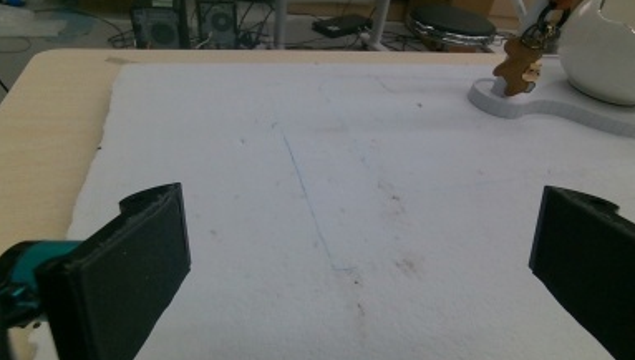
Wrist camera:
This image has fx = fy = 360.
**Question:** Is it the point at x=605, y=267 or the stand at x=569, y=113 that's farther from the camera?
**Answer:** The stand at x=569, y=113 is deeper.

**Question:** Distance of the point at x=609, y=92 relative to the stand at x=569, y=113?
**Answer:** 0.046 metres

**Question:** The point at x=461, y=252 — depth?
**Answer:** It's about 0.218 metres away.

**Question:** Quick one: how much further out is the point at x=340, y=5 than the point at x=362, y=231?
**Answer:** It's 2.051 metres farther away.

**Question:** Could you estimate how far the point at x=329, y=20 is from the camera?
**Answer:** The point at x=329, y=20 sits about 2.281 metres away.

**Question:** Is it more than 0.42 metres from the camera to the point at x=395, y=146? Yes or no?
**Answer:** No

